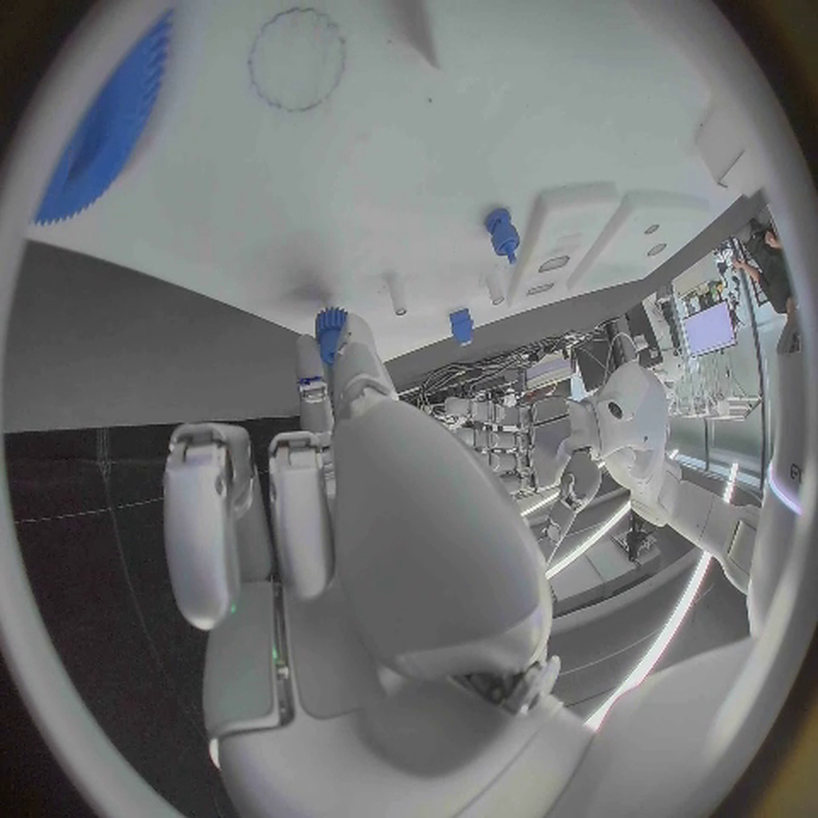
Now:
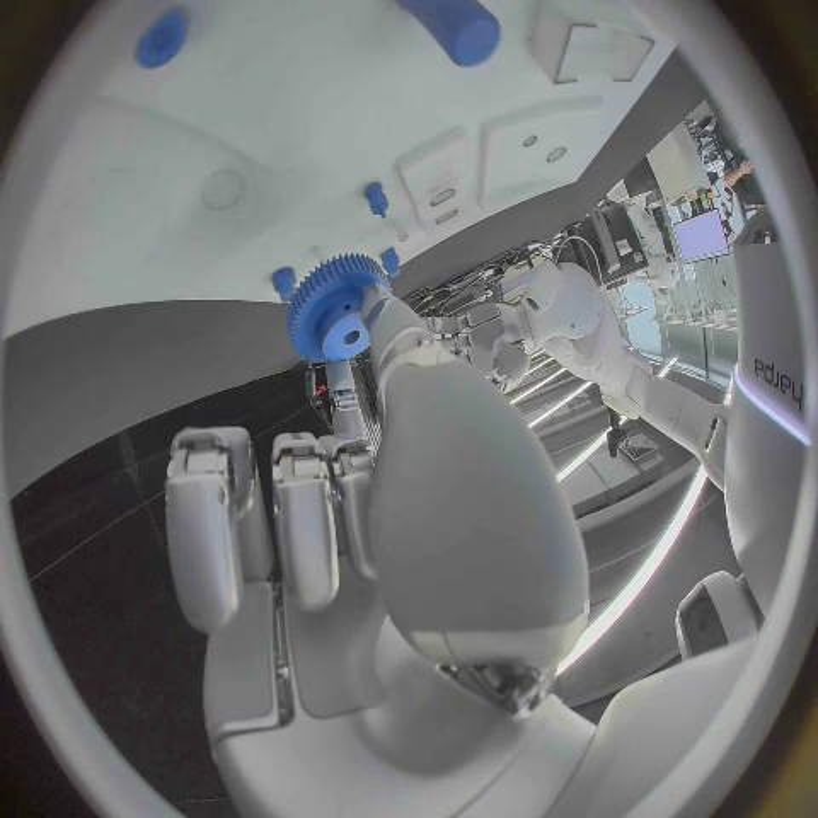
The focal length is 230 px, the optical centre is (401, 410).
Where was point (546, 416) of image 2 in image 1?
[543, 503]
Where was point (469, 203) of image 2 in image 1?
[564, 280]
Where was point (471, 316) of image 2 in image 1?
[537, 410]
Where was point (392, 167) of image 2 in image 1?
[534, 200]
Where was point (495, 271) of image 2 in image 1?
[529, 356]
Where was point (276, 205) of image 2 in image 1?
[375, 165]
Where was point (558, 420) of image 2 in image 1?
[555, 508]
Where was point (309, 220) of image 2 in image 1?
[404, 225]
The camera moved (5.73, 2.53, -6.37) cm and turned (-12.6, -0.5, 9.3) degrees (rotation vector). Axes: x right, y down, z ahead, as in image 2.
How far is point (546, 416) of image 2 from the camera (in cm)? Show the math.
Same point in image 1: (543, 503)
Lens distortion: too large to triangulate
Estimated depth ≈ 424.1 cm
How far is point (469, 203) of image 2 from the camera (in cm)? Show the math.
Same point in image 1: (564, 280)
Lens distortion: too large to triangulate
Estimated depth ≈ 20.1 cm
